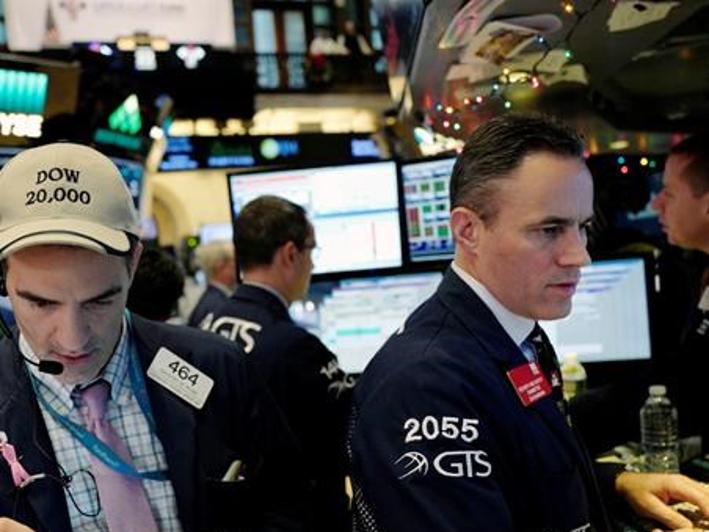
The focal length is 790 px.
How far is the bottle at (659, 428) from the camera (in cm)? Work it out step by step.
Edge pixels: (657, 384), (661, 472)
Actual size ~ 15.0 cm
Size in pixels = sqrt((661 - 657)**2 + (472 - 384)**2) = 88 px
Depth = focal length * actual size / size in pixels = 790 * 15.0 / 88 = 134.7 cm
